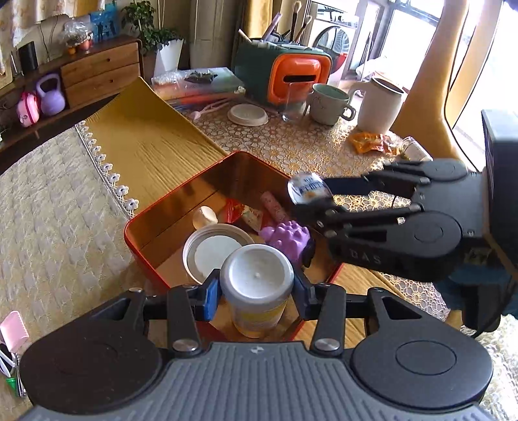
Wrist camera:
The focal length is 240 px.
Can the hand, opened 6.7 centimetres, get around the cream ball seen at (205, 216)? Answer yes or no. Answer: Yes.
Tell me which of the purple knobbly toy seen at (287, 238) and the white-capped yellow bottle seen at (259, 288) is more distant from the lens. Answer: The purple knobbly toy.
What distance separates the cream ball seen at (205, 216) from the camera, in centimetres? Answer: 26.5 centimetres.
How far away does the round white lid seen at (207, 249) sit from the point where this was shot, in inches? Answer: 9.7 inches.
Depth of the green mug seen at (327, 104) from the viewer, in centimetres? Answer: 45.8 centimetres.
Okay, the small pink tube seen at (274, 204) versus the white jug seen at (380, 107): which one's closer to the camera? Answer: The small pink tube.
